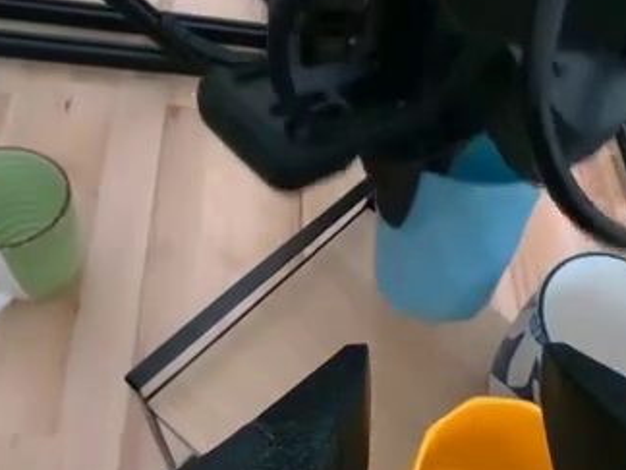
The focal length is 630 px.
- If the white mug at x=611, y=325 slid steadily leftward across the picture while the blue mug at x=453, y=240 stayed put, would their side-to-side gap shrink at first?
- yes
- Does a band rising from the image's bottom edge touch the white mug at x=611, y=325 before it touches the blue mug at x=453, y=240?
- yes
- After a horizontal flip (left swapped with right), which half of the image would the blue mug at x=453, y=240 be in, right or left?
- left
- If only the white mug at x=611, y=325 can be moved, which way, right or left, should it go in the camera image to line up with the gripper?
- left
